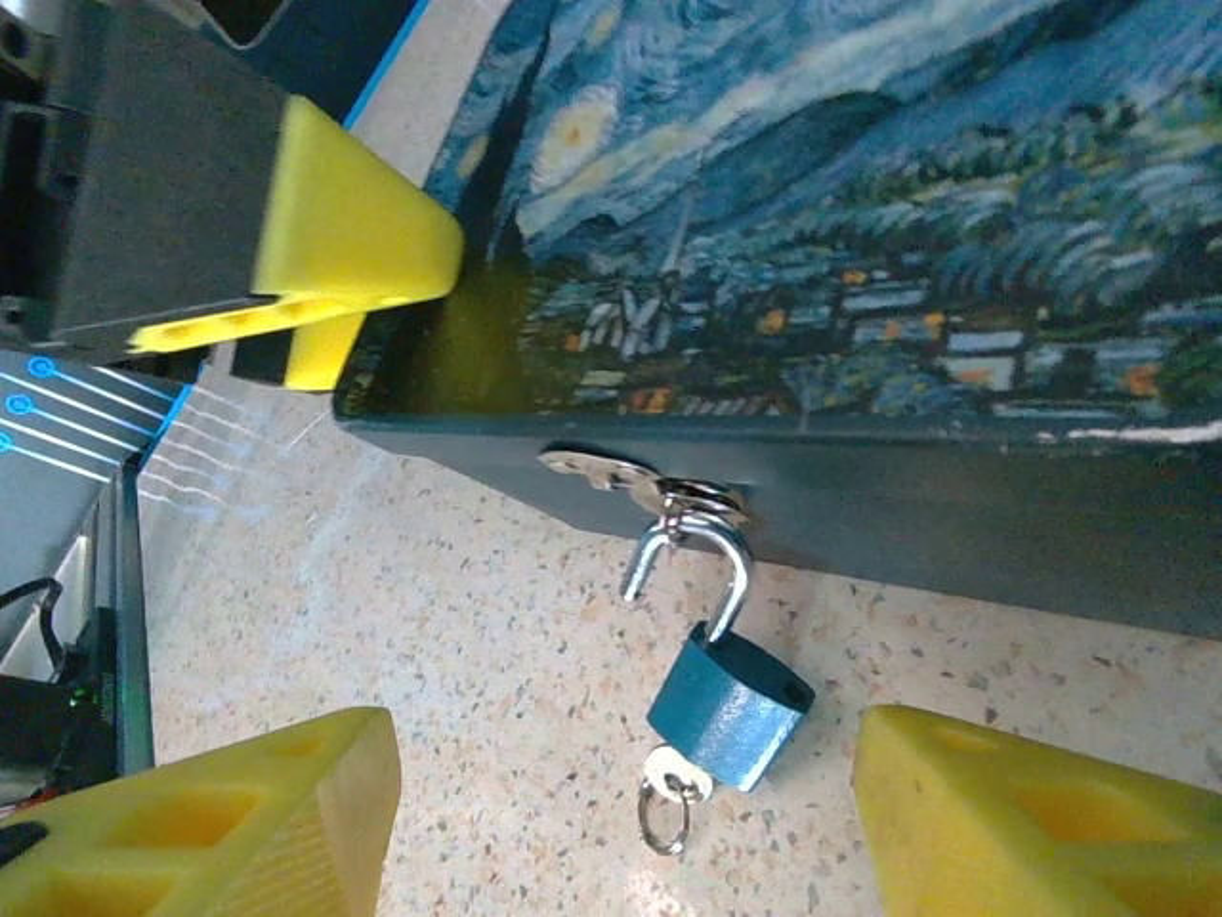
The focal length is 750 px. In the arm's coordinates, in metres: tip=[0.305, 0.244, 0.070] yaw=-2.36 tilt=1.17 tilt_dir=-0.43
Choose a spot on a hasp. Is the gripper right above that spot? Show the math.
Hasp: pixel (596, 467)
Going straight down, the gripper lands at: (846, 804)
Offset right in the image ≈ -0.001 m
Offset up in the image ≈ 0.039 m
Image right, in the arm's axes = (cos(yaw), sin(yaw)) = (cos(-2.36), sin(-2.36)) = (-0.710, -0.704)
Image up, in the arm's axes = (-sin(yaw), cos(yaw)) = (0.704, -0.710)
Move = offset right × image right + offset up × image up = -0.001 × (-0.710, -0.704) + 0.039 × (0.704, -0.710) = (0.028, -0.027) m
New position = tip + move = (0.305, 0.244) + (0.028, -0.027) = (0.333, 0.217) m
Length of the move = √(0.028² + (-0.027)²) = 0.039 m
Lined up (within 0.02 m)? 0.039 ≥ 0.02, so no
